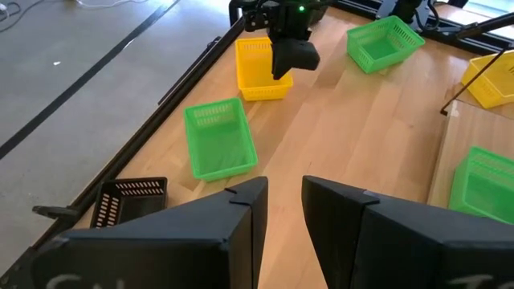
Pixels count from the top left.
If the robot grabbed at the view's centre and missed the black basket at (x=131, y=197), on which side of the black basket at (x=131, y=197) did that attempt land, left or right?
Right
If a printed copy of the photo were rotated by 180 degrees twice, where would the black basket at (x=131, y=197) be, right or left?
Left
